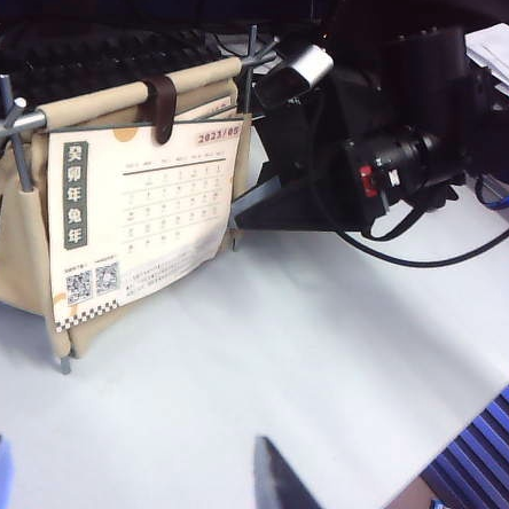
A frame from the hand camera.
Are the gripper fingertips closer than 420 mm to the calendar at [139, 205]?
Yes

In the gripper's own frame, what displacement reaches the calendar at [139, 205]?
Left 18 mm, then down 59 mm, then forward 223 mm

